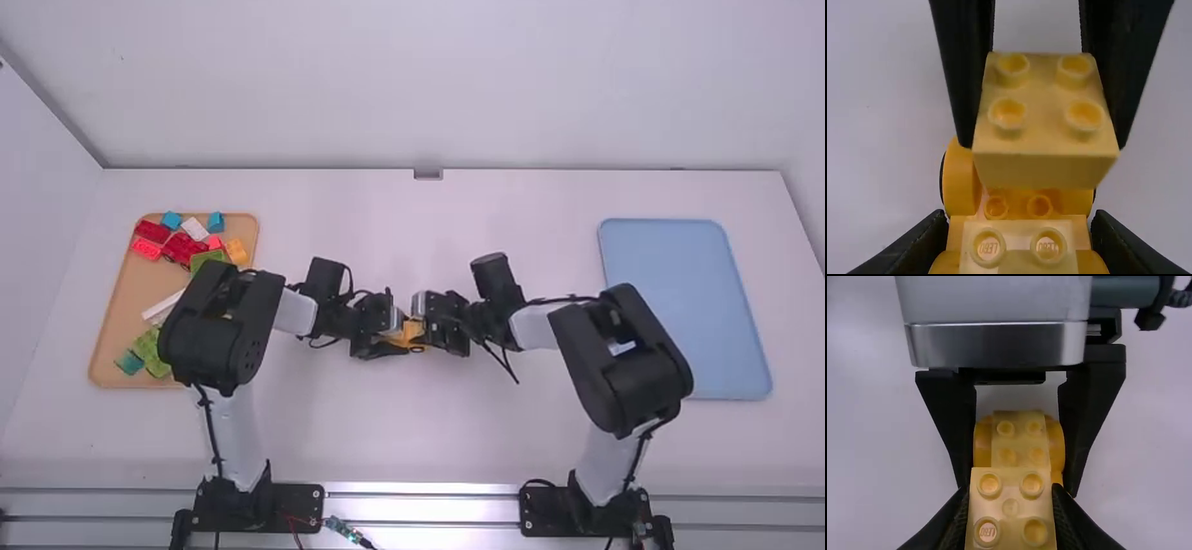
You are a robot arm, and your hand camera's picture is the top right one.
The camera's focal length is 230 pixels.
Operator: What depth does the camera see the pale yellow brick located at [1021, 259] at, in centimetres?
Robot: 6.4 cm.
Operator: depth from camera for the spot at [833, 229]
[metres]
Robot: 0.111 m.
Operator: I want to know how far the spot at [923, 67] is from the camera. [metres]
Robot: 0.169 m.
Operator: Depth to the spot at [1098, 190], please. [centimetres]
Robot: 11.1 cm.
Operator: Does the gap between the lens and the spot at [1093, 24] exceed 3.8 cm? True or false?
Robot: True.
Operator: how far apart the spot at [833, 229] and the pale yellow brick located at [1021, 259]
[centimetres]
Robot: 9.9 cm.
